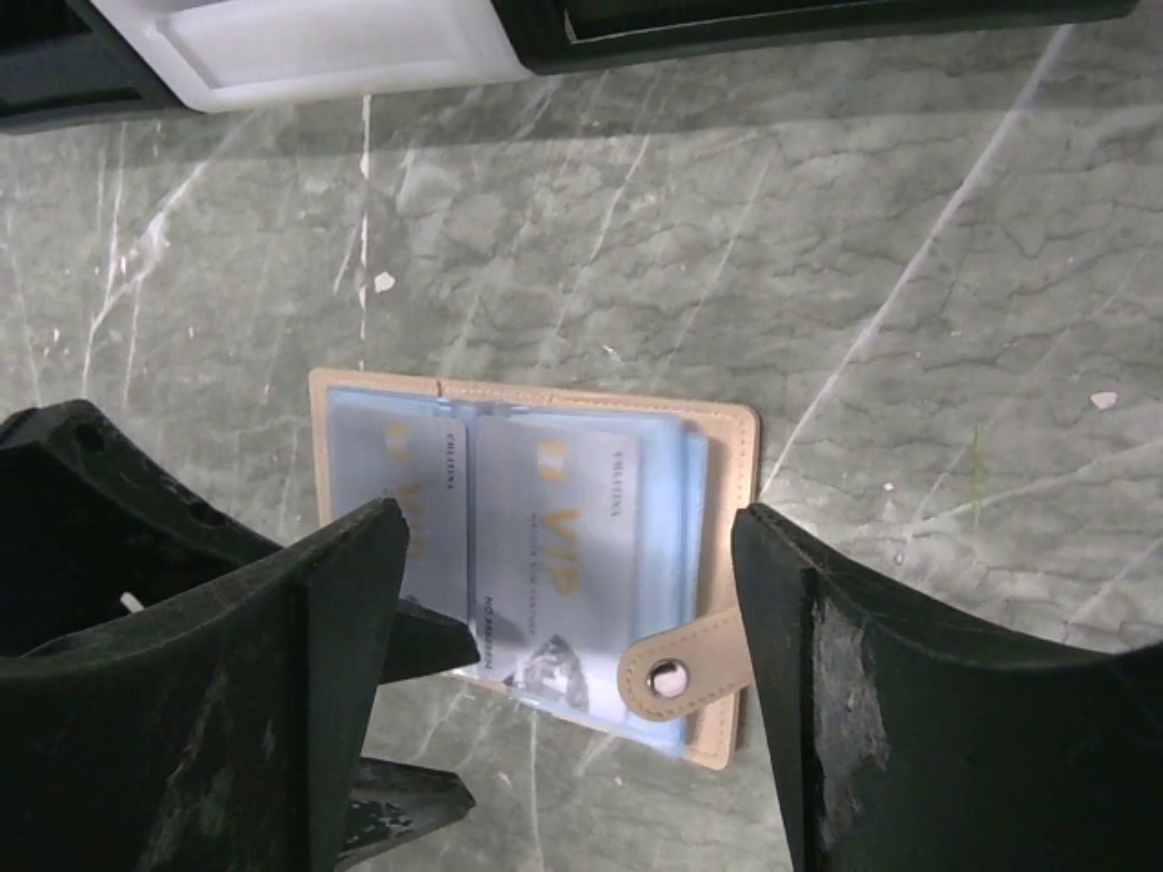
### How far is the pale VIP card at (555, 485) from me, looking through this camera, in mm?
214 mm

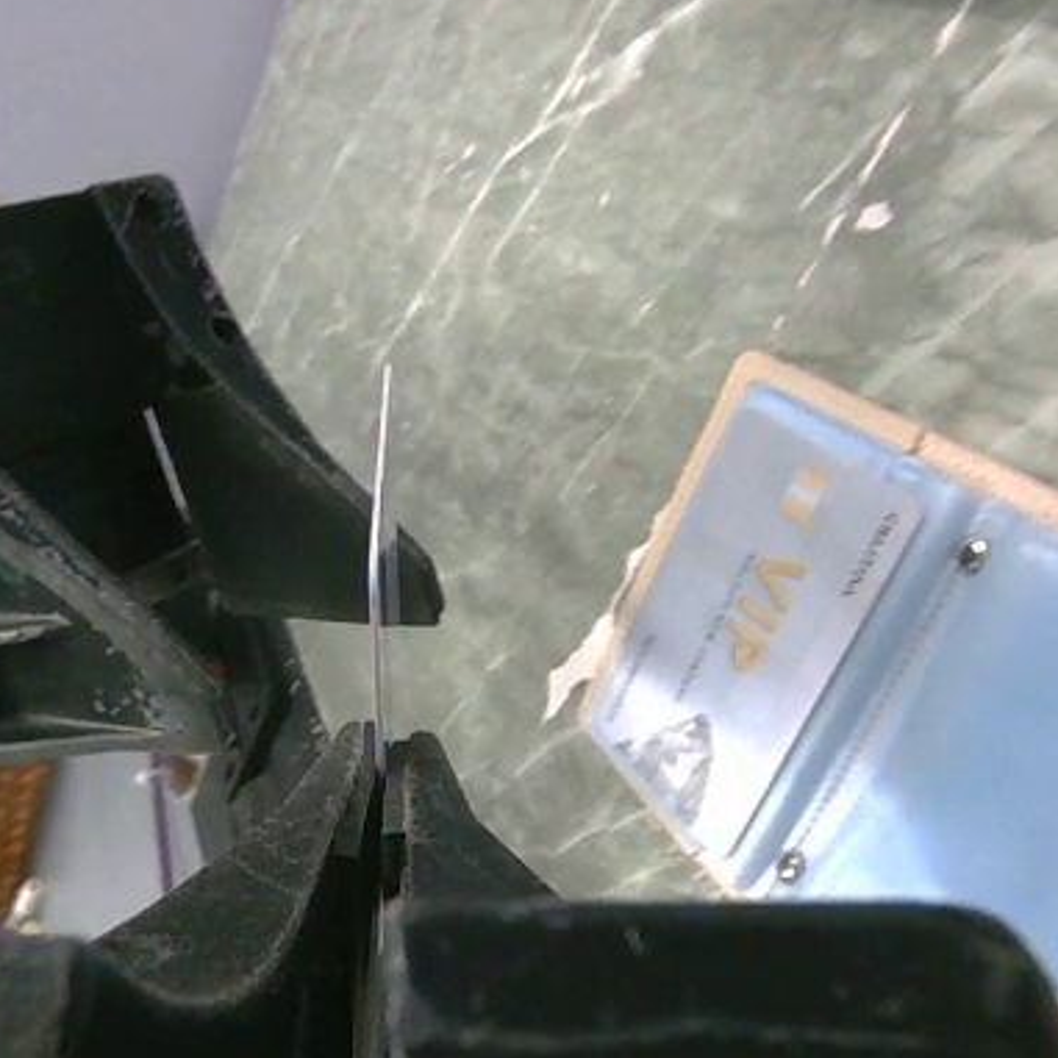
### How far is the pale VIP card from me, looking through this camera, in mm?
229 mm

